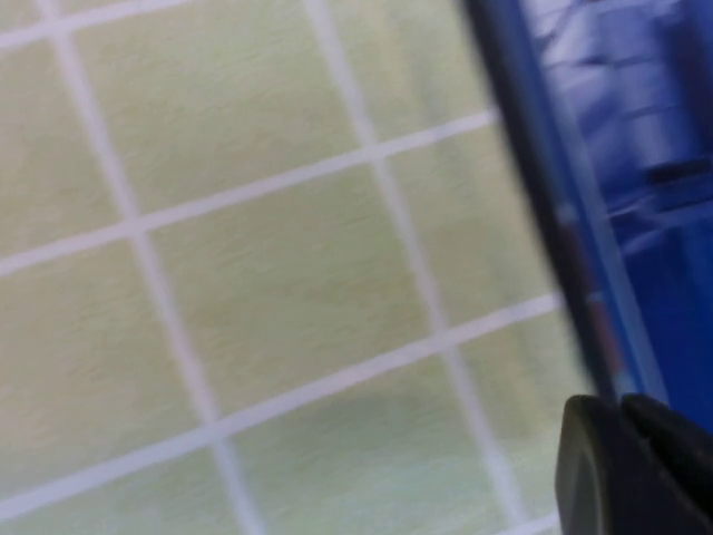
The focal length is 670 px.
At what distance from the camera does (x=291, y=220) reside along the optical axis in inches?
6.17

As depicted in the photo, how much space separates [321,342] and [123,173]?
0.191 ft

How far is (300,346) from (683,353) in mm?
83

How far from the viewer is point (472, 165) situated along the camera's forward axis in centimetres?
16.8

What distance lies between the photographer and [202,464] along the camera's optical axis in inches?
5.73

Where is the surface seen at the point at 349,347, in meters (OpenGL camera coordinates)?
(-0.001, -0.016, -0.155)

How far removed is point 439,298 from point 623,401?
2.35 inches

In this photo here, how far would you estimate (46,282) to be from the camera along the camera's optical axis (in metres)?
0.144

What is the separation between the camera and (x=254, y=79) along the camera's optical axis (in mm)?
160

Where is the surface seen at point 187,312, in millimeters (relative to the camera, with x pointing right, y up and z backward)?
(-37, -8, -149)

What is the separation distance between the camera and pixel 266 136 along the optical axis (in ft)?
0.520

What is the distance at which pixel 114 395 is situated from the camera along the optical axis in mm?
144

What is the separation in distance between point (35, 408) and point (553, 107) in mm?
128

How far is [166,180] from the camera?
0.500ft

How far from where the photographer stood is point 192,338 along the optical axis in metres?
0.149

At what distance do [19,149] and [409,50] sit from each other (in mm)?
94

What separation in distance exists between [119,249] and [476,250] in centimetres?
8.3

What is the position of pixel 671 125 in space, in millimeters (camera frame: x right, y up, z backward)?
(70, 33, -149)
